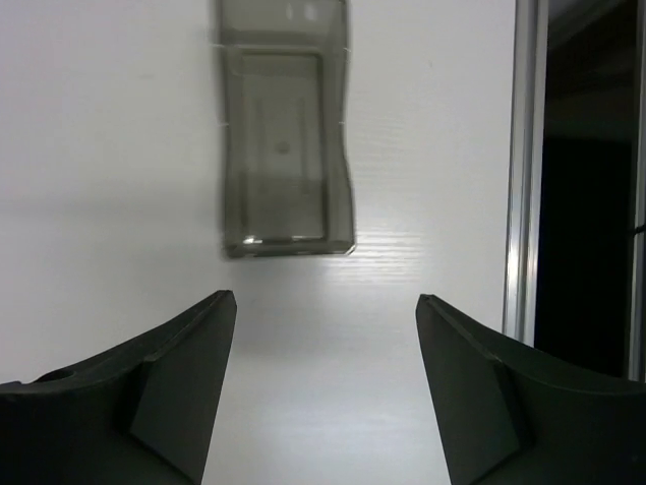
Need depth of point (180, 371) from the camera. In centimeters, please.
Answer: 9.9
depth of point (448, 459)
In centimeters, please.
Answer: 11.3
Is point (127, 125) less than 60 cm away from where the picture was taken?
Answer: yep
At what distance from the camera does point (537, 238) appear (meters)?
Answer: 0.323
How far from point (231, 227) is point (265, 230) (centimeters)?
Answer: 2.4
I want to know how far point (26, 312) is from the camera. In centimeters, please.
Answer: 27.1
